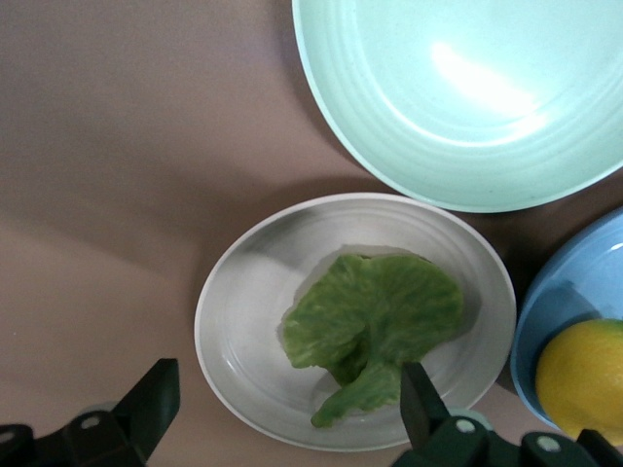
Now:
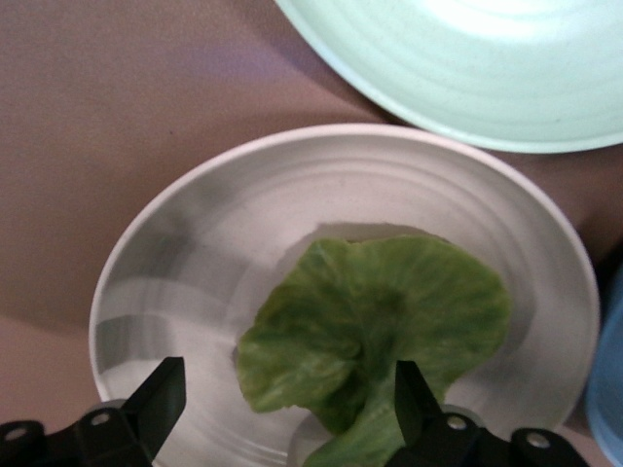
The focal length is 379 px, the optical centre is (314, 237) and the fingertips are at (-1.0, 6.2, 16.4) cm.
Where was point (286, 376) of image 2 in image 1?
[315, 343]
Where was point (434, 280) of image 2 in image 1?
[415, 284]
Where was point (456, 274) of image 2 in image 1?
[429, 281]
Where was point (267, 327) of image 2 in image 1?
[304, 310]
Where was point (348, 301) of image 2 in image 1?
[359, 295]
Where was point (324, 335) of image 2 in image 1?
[342, 316]
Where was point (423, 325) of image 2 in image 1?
[407, 312]
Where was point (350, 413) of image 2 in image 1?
[355, 371]
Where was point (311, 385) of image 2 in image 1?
[331, 351]
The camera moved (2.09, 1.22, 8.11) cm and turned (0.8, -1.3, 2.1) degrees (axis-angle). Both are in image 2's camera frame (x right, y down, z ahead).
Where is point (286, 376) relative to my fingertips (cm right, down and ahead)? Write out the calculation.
Match in image 1: (315, 343)
Lens distortion: small
Corrected for the turn = (315, 343) rotated by (-0.8, 1.3, -2.1) degrees = (328, 349)
Shift in x = 328 - 286 = 42 px
Pixels from centre = 328 - 314 = 14 px
Depth = (focal length * move right - pixels from centre * move ahead) / shift = (379 * 2.09 - 14 * 8.11) / 42 = (792.11 - 113.54) / 42 = 678.57 / 42 = 16.2 cm
Right of the camera = (x - centre x) * depth / focal length = (286 - 314) * 16.2 / 379 = -1.2 cm
Down from the camera = (y - centre y) * depth / focal length = (376 - 237) * 16.2 / 379 = 5.9 cm
From the fingertips = (right, down, depth) - fingertips = (-1.2, 5.9, 16.2) - (-1.0, 6.2, 16.4) = (-0.2, -0.3, -0.2) cm
Between the fingers? yes
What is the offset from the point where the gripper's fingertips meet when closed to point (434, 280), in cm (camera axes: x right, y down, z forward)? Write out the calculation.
Match in image 1: (415, 284)
Lens distortion: small
Corrected for the turn = (415, 284) rotated by (-0.8, 1.3, -2.1) degrees = (426, 286)
Shift in x = 426 - 434 = -8 px, too small to triangulate
Depth by eye ≈ 14.9 cm
Right of the camera = (x - centre x) * depth / focal length = (434 - 314) * 14.9 / 379 = 4.7 cm
Down from the camera = (y - centre y) * depth / focal length = (280 - 237) * 14.9 / 379 = 1.7 cm
From the fingertips = (right, down, depth) - fingertips = (4.7, 1.7, 14.9) - (-1.0, 6.2, 16.4) = (5.7, -4.5, -1.5) cm
Between the fingers? no
